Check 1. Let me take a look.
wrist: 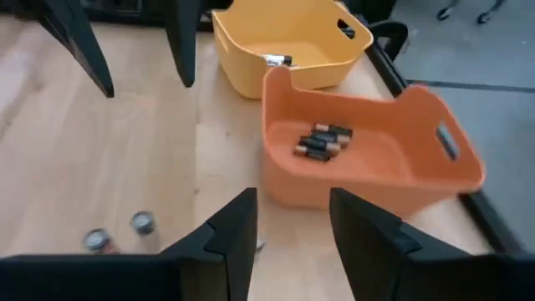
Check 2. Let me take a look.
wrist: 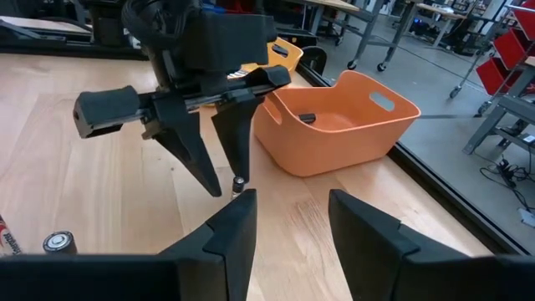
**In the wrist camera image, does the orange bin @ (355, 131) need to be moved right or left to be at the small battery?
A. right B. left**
B.

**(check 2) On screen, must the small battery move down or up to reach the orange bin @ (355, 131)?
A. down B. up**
B.

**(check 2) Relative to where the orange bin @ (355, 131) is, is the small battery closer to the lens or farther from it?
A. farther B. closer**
B.

